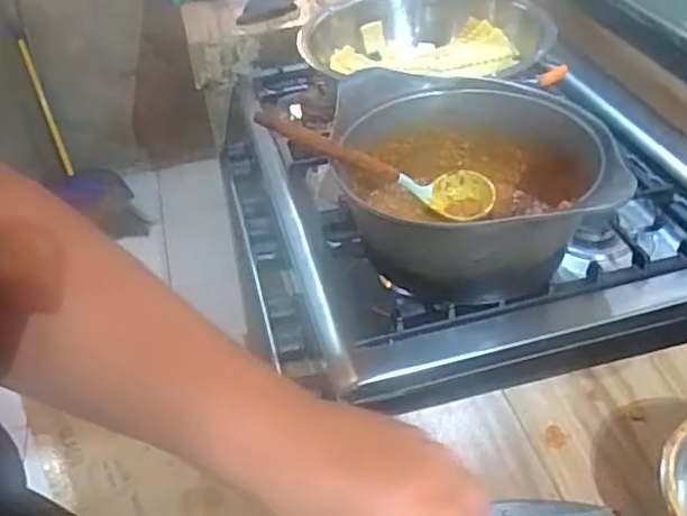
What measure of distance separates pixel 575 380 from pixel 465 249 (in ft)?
0.513

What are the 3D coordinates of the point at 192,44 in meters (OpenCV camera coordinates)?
(-0.283, -0.400, 1.282)

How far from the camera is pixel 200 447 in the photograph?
0.365 metres

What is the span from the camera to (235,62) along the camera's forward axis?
1282 millimetres

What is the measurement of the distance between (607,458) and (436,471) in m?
0.262

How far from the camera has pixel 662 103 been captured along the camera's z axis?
101.1 centimetres

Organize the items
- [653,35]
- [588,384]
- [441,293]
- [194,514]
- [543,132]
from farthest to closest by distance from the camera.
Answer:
1. [194,514]
2. [653,35]
3. [543,132]
4. [441,293]
5. [588,384]

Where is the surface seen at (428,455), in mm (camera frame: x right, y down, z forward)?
(46, 108, 372)

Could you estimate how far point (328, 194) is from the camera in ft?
3.185

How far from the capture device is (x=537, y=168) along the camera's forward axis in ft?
2.763

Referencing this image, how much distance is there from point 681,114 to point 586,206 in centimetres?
49.3

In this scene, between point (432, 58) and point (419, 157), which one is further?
point (432, 58)

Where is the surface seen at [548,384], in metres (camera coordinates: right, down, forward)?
(0.186, 0.114, 0.621)

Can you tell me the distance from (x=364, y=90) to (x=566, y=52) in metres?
0.453

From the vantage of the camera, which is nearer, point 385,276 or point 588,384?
point 588,384

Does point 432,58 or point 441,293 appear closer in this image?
point 441,293

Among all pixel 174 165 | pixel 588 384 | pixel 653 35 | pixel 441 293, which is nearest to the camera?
pixel 588 384

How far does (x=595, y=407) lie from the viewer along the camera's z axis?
601mm

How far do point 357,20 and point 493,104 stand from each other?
0.416 metres

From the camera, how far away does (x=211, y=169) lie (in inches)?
98.57

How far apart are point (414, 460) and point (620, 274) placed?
516 millimetres

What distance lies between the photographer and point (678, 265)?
80.9cm

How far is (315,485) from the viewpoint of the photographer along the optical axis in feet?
1.195
